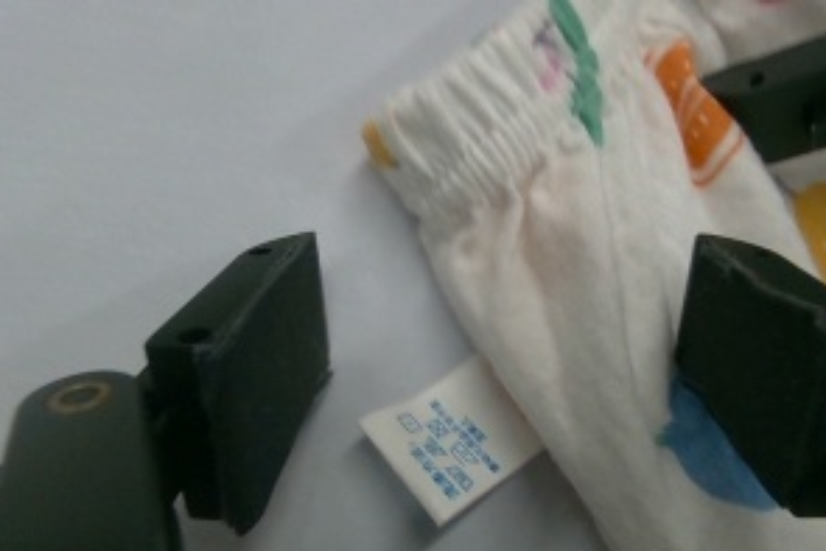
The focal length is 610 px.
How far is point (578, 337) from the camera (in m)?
0.09
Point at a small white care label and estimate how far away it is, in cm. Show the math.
Pixel: (452, 457)
Opposite edges: (420, 391), (489, 490)
Size in pixels = sqrt((489 - 420)^2 + (490 - 391)^2) = 121 px
True size: about 2.1 cm
Depth = focal length * true size / size in pixels = 610 * 2.1 / 121 = 10.6 cm
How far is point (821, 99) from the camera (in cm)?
10.6
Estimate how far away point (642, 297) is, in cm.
9.1
